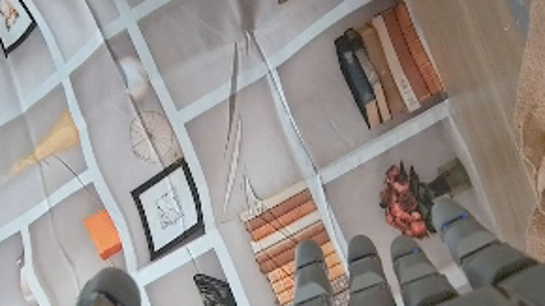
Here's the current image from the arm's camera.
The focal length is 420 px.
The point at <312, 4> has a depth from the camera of 0.599 m.
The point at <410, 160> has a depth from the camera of 0.538 m.
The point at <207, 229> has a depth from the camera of 0.592 m.
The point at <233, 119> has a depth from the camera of 0.616 m.
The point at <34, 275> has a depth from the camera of 0.662 m.
